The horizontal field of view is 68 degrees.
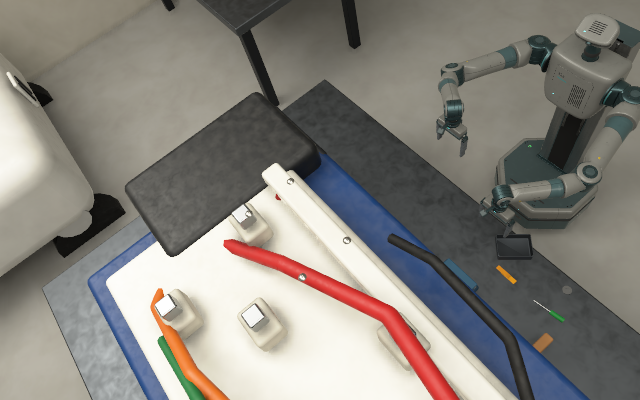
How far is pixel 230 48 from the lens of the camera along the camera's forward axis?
4420 millimetres

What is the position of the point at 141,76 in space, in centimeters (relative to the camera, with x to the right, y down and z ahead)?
(-168.4, -116.5, 446.3)

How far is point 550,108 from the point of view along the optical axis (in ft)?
11.29

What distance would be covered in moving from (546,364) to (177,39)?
433.7 cm

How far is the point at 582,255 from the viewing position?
9.468 ft

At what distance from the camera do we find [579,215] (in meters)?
3.01

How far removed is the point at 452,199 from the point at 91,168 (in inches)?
121.61

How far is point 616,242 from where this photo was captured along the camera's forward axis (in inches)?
113.61

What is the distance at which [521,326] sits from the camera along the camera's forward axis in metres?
2.00

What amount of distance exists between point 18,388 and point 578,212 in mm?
3771

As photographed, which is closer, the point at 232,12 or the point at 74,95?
the point at 232,12

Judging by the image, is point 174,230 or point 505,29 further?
point 505,29

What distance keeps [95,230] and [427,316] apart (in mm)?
2975

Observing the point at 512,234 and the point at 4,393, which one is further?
the point at 4,393

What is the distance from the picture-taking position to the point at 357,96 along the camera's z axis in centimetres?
384.2

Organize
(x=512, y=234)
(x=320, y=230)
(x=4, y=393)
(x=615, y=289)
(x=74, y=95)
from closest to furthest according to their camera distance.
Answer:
1. (x=320, y=230)
2. (x=512, y=234)
3. (x=615, y=289)
4. (x=4, y=393)
5. (x=74, y=95)

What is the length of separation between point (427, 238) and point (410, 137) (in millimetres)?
1442

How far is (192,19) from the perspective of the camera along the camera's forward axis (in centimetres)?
474.1

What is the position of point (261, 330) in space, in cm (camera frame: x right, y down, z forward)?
(-18.0, 40.3, 145.9)

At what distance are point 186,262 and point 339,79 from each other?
2.64 meters

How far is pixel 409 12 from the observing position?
4.21 m

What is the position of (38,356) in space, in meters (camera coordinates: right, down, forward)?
(-1.929, 1.072, 3.241)

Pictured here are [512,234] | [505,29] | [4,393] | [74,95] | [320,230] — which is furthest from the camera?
[74,95]
